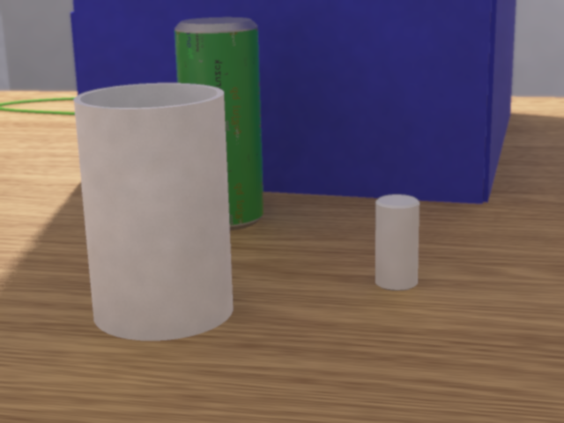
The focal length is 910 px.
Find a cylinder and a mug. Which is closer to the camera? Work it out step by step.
Cylinder: pixel (397, 242), depth ≈ 48.3 cm
Mug: pixel (156, 208), depth ≈ 42.1 cm
Depths: 42.1 < 48.3
Closer to the camera: mug
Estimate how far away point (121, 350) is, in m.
0.431
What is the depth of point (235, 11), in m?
0.653
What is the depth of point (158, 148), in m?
0.413
